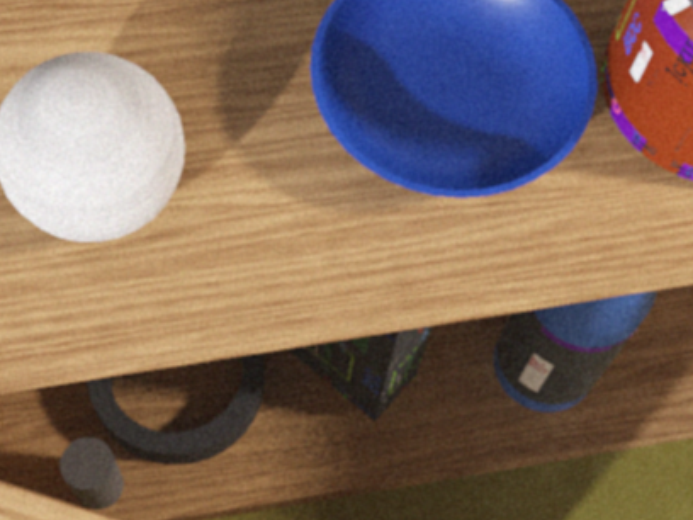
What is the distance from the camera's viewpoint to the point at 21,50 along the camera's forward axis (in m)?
0.501

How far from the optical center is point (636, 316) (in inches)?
24.32

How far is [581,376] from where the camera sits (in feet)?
2.221

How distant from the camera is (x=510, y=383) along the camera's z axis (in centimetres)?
72.4

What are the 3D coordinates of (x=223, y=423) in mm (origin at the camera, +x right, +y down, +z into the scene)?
(-68, 91, 696)

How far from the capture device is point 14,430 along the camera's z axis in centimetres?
71.3

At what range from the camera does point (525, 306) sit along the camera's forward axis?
0.483 m

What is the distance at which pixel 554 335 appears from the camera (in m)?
0.637

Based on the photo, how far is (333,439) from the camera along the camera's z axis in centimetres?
72.1

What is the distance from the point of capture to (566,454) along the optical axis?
73.1 centimetres
